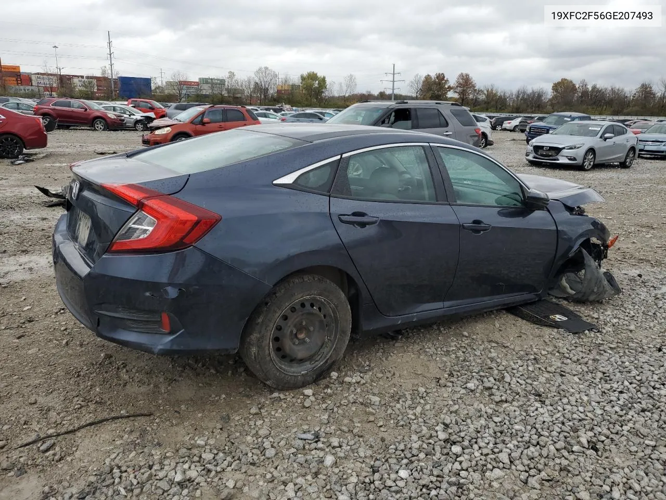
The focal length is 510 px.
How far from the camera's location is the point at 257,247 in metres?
2.72

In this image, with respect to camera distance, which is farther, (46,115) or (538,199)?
(46,115)

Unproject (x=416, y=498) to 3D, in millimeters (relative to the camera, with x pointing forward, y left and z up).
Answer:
(2367, -385, -1145)

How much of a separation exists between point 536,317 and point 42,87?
9067cm

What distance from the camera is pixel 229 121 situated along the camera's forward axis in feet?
54.7

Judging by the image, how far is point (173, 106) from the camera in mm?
29969

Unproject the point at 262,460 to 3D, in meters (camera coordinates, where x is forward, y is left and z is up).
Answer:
(2.57, 0.35, -1.05)

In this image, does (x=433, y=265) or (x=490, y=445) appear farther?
(x=433, y=265)

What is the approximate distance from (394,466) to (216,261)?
4.47 feet

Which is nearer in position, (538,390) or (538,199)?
(538,390)

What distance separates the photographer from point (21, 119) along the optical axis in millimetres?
12648

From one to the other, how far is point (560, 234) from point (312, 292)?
252 cm

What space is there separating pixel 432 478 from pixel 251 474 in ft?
2.89

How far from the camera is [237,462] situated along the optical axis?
2.55 metres

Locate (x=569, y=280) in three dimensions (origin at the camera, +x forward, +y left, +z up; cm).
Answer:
(471, -217, -28)

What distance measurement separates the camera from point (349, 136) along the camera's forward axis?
11.2 feet

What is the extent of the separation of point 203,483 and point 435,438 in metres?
1.23

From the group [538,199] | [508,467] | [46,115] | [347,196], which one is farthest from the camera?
[46,115]

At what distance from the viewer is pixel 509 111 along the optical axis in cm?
7419

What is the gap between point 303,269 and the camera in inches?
114

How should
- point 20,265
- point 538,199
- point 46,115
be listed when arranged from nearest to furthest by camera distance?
1. point 538,199
2. point 20,265
3. point 46,115

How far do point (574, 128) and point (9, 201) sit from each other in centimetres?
1638

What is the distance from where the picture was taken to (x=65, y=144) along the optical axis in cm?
1767
